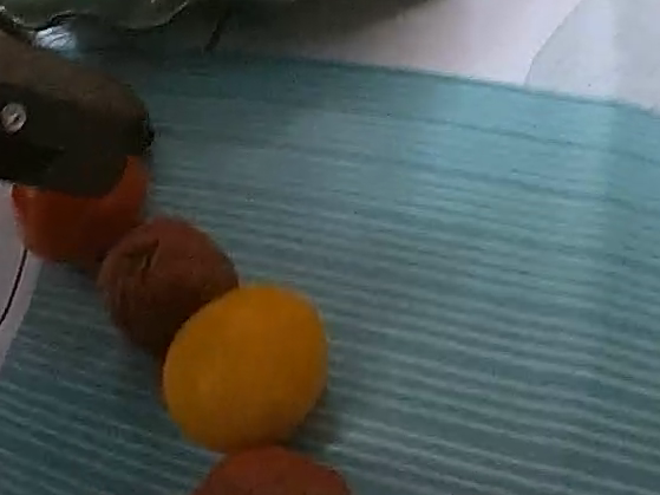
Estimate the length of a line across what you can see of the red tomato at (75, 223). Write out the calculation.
Physical size ≈ 3.3 cm
Edges: (24, 236), (144, 207)
Size in pixels = sqrt((144 - 24)^2 + (236 - 207)^2) = 123 px
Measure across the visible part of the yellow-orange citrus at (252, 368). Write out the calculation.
Physical size ≈ 3.4 cm
Edges: (161, 368), (328, 368)
Size in pixels = 328 - 161 = 167 px
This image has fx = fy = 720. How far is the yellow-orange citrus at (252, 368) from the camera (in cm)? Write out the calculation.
Distance from the camera = focal length * physical size / size in pixels = 720 * 3.4 / 167 = 14.7 cm
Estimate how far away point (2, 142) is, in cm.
12.2
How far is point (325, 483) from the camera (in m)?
0.128
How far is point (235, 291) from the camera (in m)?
0.151
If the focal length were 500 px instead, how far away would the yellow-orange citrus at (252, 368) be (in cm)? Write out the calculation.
Distance from the camera = focal length * physical size / size in pixels = 500 * 3.4 / 167 = 10.2 cm
